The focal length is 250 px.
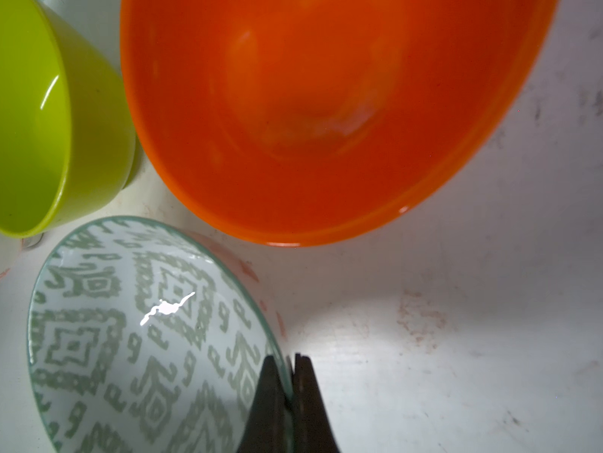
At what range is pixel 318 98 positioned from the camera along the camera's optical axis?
10.7 centimetres

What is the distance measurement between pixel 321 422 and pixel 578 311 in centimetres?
10.5

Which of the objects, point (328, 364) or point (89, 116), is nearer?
point (89, 116)

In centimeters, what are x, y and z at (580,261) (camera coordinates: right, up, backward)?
(10.1, -1.2, -10.0)

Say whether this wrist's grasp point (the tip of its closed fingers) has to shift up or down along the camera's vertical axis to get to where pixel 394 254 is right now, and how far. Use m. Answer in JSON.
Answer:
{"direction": "up", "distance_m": 0.039}

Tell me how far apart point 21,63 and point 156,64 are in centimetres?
13.1

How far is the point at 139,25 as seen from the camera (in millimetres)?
79

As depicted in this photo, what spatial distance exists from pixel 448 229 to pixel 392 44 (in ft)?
0.231

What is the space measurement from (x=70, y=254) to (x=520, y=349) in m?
0.189

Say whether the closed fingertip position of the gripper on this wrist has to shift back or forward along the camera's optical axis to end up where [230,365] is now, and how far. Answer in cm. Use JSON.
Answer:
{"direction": "forward", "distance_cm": 2.8}

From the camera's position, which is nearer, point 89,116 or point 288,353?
point 288,353

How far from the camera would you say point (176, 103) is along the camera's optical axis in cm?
9.0

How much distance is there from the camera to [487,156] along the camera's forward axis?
0.104 metres

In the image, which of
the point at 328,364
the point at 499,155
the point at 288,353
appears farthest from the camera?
the point at 328,364

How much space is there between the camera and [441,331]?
116 millimetres

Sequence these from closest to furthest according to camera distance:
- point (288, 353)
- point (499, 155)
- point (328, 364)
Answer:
point (288, 353)
point (499, 155)
point (328, 364)

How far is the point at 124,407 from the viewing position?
11.6 centimetres

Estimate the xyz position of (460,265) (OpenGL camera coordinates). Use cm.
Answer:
(6.6, -1.5, -11.1)

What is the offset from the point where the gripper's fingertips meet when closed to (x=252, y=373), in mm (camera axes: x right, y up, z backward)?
(-16, -13, -20)

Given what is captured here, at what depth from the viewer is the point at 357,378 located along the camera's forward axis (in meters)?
0.129

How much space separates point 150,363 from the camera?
12.7cm

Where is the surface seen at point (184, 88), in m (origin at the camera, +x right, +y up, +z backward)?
(-0.044, 0.048, -0.091)

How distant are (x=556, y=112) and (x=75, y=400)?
0.226 meters

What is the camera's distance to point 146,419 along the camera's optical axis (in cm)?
11.7

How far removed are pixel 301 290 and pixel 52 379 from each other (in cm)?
12.3

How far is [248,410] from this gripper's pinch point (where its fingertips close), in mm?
39

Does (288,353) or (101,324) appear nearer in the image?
(288,353)
